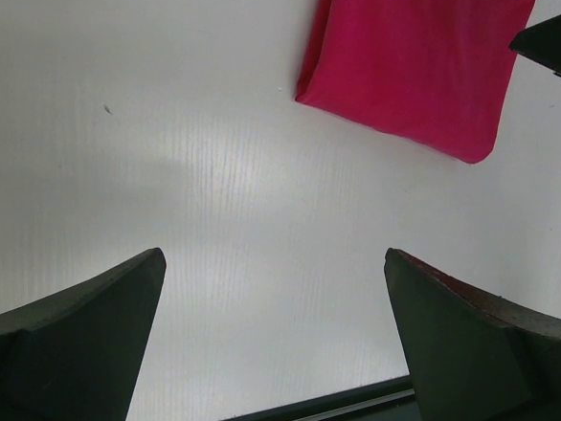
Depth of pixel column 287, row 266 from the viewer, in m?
0.345 meters.

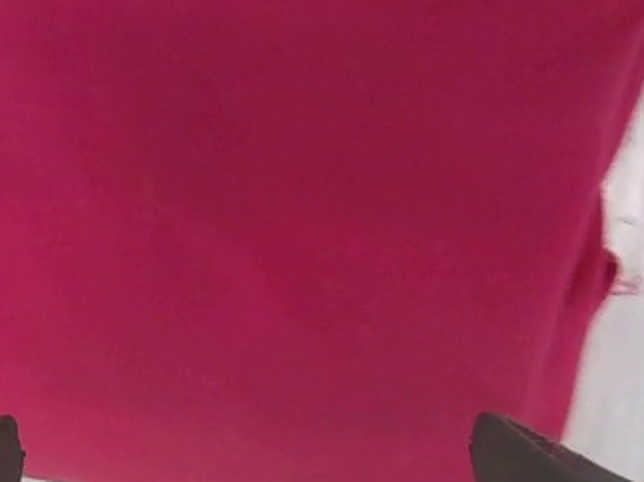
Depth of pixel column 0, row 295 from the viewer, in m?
0.224 meters.

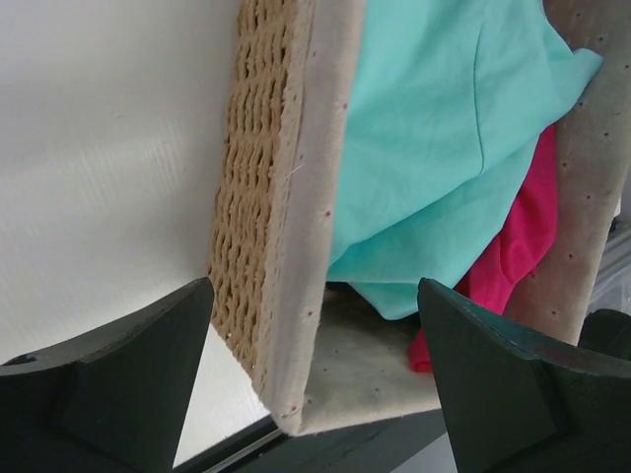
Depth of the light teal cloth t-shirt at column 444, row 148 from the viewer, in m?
0.246 meters.

